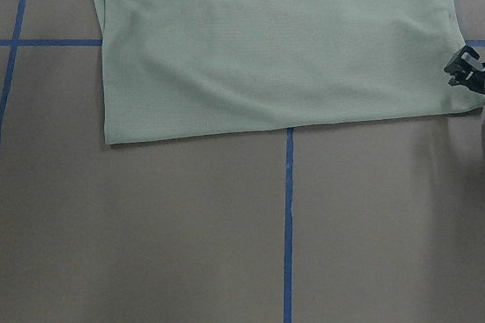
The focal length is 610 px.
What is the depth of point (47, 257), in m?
0.787
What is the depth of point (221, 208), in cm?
81.6
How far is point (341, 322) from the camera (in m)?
0.762
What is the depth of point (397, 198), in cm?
81.9
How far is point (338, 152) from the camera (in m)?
0.838
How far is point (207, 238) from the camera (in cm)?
79.7
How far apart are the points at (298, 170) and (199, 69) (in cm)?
19.9
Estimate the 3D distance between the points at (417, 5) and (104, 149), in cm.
49.0
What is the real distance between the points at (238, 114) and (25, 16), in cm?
35.6
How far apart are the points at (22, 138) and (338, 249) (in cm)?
45.8
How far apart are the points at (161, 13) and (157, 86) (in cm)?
11.0
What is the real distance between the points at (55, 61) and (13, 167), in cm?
16.3
